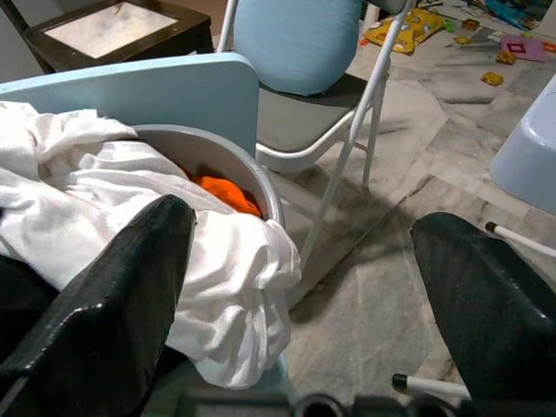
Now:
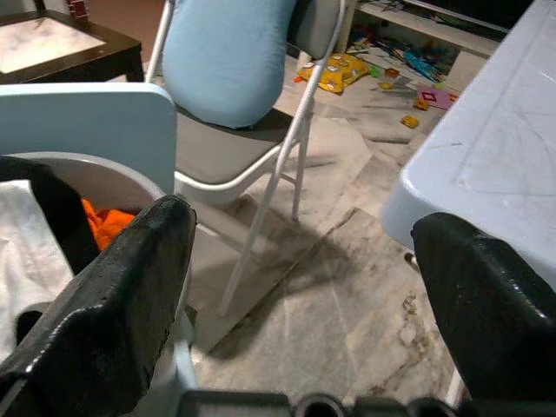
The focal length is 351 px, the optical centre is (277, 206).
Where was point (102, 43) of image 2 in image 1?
[175, 21]
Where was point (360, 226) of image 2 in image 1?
[436, 194]
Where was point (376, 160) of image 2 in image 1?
[452, 123]
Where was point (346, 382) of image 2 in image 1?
[422, 352]
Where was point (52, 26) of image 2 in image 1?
[129, 9]
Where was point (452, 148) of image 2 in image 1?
out of view
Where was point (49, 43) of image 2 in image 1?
[128, 26]
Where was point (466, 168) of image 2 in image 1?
out of view
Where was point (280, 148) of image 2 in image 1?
[353, 113]
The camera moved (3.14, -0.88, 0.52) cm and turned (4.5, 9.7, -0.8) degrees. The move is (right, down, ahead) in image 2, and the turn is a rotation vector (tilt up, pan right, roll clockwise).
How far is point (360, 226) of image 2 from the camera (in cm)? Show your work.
In image 1: (436, 194)
Lens distortion: small
Corrected for the turn = (436, 194) rotated by (-4.5, -9.7, 0.8) degrees = (369, 223)
Disparity in x = 369 - 360 = 9 px, too small to triangulate
Depth by eye: about 116.5 cm
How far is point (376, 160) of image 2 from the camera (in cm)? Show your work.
In image 1: (452, 123)
Lens distortion: small
Corrected for the turn = (452, 123) rotated by (-4.5, -9.7, 0.8) degrees = (382, 158)
Disparity in x = 382 - 376 = 6 px, too small to triangulate
Depth by eye: about 142.2 cm
